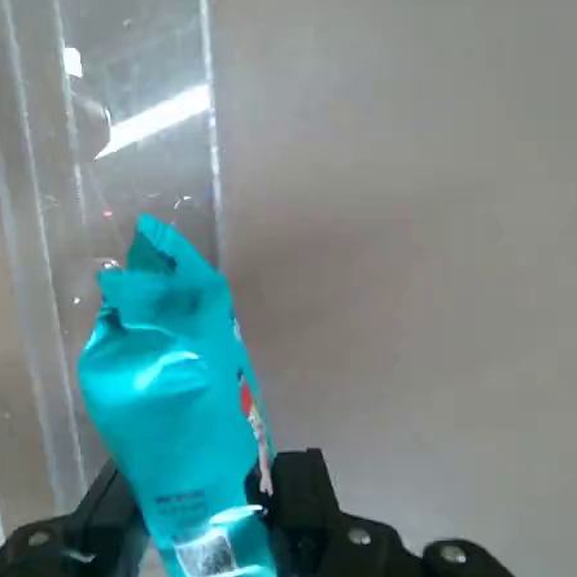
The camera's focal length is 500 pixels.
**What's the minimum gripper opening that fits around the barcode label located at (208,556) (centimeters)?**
1.2 cm

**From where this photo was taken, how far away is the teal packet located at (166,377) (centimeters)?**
9.6 cm

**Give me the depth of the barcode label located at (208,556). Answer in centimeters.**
11.0 cm

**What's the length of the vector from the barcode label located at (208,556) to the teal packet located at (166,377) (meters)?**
0.044 m

